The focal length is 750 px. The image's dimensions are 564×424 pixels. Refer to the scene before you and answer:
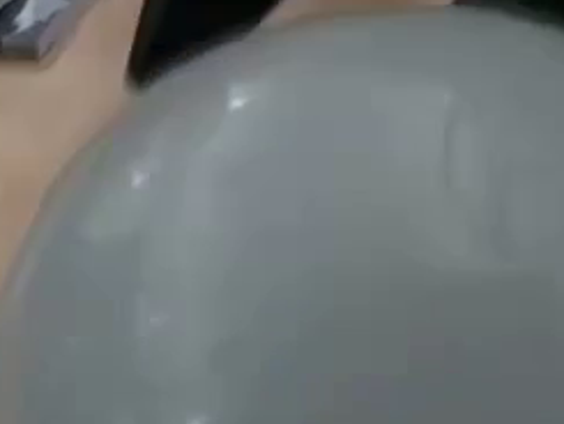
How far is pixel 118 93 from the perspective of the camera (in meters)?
0.339

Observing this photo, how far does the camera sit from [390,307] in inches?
2.40

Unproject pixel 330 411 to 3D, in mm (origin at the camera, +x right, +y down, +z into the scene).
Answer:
(4, 16, 60)

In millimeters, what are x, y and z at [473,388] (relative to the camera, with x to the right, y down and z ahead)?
(15, 14, 60)

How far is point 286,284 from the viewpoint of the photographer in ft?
0.204

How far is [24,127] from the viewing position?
32.4 cm

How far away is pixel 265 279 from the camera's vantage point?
0.205ft

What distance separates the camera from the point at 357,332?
2.39 inches

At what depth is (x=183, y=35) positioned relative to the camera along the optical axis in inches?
6.03

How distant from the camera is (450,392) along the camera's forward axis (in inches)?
2.34

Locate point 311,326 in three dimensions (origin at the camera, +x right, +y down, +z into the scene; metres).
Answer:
(0.002, 0.009, 0.061)

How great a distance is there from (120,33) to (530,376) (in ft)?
1.153

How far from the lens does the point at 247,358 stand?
0.061 m
